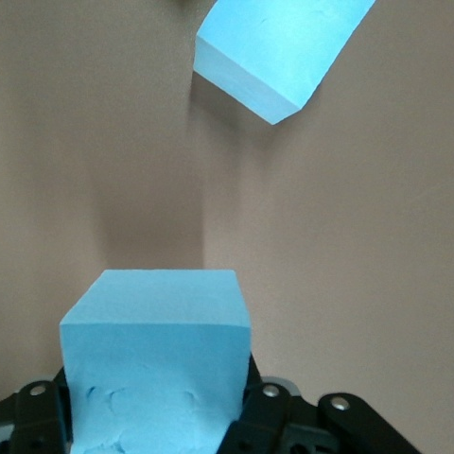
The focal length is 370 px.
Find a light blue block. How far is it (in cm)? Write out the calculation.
Location: (156, 340)
Edges: (63, 362), (248, 362)
Span in the image = 248 − 63 = 185 px
Real span ≈ 5.9 cm
Distance from the camera = focal length × real span ÷ span in the image = 370 × 5.9 ÷ 185 = 11.8 cm
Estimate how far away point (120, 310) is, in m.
0.12
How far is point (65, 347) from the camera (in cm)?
11.5
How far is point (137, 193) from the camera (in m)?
0.24
